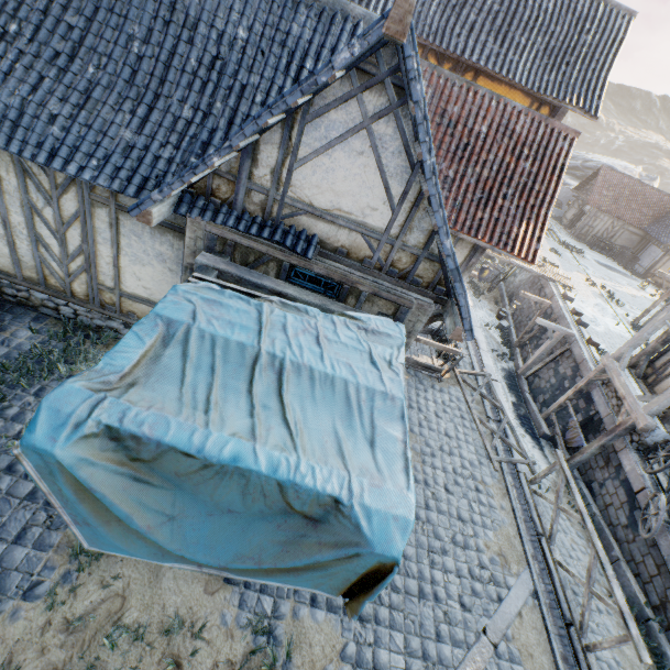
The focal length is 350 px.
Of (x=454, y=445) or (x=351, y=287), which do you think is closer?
(x=351, y=287)

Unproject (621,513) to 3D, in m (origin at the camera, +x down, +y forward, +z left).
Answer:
(5.17, 10.26, -8.26)

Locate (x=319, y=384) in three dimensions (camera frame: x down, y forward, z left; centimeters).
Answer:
(57, 401, 18)

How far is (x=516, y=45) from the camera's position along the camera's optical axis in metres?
11.9

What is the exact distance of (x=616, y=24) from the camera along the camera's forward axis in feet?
40.1

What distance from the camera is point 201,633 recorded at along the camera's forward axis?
4188 millimetres

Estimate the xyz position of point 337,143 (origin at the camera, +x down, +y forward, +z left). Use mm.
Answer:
(-2492, 4620, -23)

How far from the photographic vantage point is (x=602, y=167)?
108 ft

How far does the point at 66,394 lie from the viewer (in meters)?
2.85

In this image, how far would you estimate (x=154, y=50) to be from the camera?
5256 millimetres

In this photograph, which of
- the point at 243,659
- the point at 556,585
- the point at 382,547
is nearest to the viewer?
the point at 382,547

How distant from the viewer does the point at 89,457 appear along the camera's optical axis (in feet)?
8.95

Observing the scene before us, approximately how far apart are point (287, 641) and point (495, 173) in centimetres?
1108

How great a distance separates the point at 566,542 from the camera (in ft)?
31.8

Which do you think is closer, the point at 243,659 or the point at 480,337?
the point at 243,659

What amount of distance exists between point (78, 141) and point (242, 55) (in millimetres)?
2741

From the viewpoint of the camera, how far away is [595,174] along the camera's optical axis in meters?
34.2

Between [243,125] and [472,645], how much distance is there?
784cm

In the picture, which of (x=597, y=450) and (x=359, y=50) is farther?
(x=597, y=450)

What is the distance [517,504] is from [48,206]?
10715 mm

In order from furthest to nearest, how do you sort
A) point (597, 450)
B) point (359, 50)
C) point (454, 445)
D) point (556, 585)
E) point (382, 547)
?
1. point (597, 450)
2. point (454, 445)
3. point (556, 585)
4. point (359, 50)
5. point (382, 547)

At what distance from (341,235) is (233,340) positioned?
2.45 meters

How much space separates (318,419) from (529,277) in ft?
79.2
